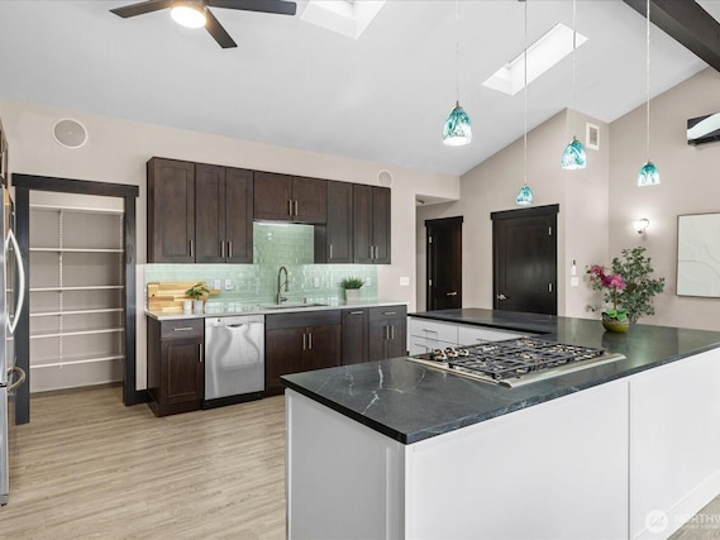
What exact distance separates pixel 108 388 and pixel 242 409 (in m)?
1.76

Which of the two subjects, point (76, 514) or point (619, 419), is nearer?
point (619, 419)

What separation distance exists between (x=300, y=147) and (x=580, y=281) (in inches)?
156

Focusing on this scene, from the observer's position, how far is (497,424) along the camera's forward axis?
1.57 m

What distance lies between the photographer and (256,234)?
17.0ft

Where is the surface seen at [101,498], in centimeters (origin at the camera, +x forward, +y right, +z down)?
(268, -150, 133)

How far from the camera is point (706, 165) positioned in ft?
18.2

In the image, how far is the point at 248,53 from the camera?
3812 mm

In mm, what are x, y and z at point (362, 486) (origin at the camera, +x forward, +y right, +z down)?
(1463, 8, 685)

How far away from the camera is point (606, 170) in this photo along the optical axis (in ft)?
21.0

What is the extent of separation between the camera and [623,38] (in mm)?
4710

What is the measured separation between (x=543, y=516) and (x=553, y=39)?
4752mm

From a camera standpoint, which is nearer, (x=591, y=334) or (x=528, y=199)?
(x=591, y=334)

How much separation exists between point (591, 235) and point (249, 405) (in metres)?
4.86

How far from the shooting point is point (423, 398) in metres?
1.59

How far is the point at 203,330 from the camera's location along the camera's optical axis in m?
4.22

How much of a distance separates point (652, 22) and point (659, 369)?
3603 millimetres

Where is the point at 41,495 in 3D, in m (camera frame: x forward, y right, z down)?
(2.72, -1.88, 1.33)

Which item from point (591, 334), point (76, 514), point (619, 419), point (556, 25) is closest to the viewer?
point (619, 419)

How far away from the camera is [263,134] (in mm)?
5008

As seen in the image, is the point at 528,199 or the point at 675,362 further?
the point at 528,199

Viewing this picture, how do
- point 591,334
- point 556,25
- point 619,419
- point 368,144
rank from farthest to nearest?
point 368,144
point 556,25
point 591,334
point 619,419

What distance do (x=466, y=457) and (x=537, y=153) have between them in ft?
17.9
